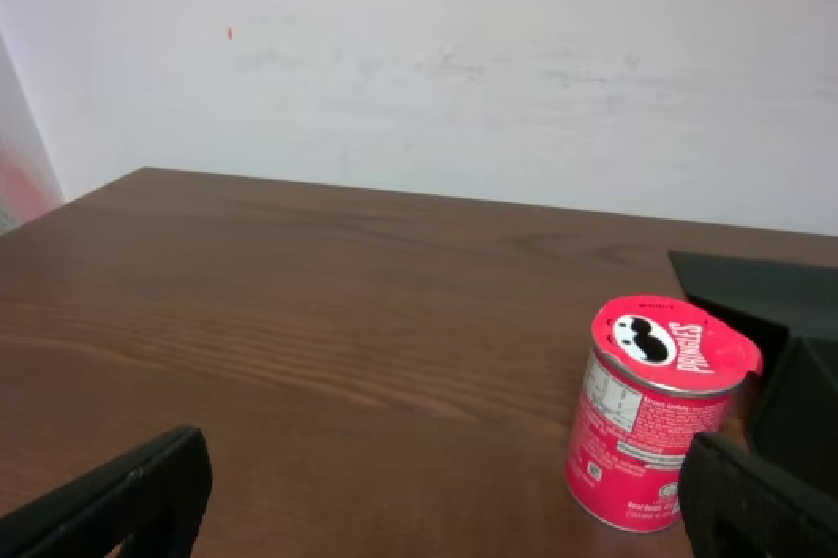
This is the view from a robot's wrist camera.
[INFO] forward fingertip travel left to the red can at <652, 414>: 0.104 meters
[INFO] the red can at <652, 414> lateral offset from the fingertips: 0.093 meters right
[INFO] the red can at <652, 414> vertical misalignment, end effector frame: 0.082 meters down
